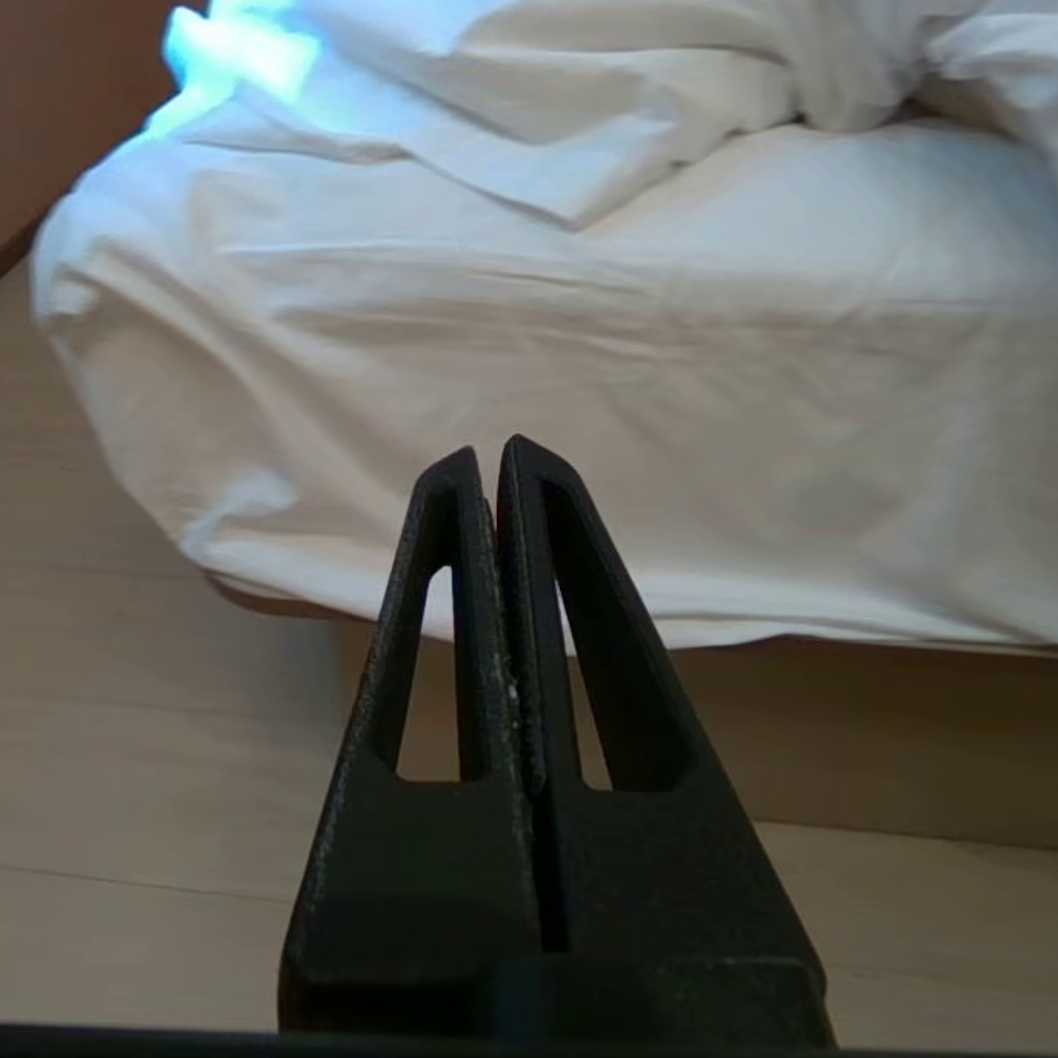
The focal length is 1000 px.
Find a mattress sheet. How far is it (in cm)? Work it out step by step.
Location: (855, 395)
Endpoints: (704, 642), (718, 149)
Apparent size = sqrt((718 - 704)^2 + (642 - 149)^2) = 493 px
Physical size ≈ 30.2 cm
Distance = focal length * physical size / apparent size = 1000 * 30.2 / 493 = 61.3 cm
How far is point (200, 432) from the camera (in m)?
0.67
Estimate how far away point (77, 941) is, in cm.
84.3
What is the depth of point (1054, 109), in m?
0.45
